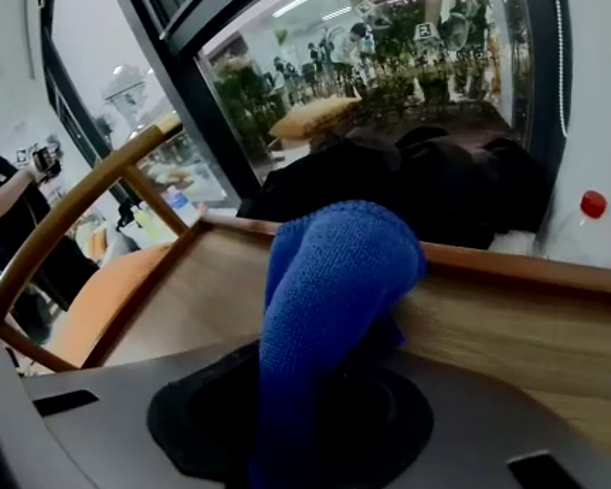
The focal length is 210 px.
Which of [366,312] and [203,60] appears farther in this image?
[203,60]

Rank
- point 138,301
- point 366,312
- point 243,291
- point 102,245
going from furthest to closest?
point 102,245, point 138,301, point 243,291, point 366,312

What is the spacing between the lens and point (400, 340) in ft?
0.35

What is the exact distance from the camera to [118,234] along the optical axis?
5.371 ft

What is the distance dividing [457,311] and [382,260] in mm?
57

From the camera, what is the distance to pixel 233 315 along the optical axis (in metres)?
0.15

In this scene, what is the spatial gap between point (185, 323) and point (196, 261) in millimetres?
74

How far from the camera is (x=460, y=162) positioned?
0.27 metres

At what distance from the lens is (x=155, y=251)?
54.4 cm

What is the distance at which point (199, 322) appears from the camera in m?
0.15

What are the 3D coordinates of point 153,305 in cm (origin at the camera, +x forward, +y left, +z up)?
(19.2, 15.8, -6.7)

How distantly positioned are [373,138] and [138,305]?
0.42 metres

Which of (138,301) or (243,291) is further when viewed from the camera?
(138,301)

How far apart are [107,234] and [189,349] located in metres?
2.50

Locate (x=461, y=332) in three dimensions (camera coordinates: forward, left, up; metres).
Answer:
(0.083, -0.071, -0.041)

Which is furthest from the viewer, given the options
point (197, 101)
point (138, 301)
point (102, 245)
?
point (102, 245)

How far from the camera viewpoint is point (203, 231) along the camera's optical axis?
9.72 inches

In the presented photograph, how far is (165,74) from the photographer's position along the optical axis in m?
0.46

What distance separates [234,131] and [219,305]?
73.4cm

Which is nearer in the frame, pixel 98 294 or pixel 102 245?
pixel 98 294

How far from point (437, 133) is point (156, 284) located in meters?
0.52

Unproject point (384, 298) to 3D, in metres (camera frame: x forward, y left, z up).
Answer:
(0.071, -0.027, -0.019)

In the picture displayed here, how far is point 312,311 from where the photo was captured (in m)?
0.07
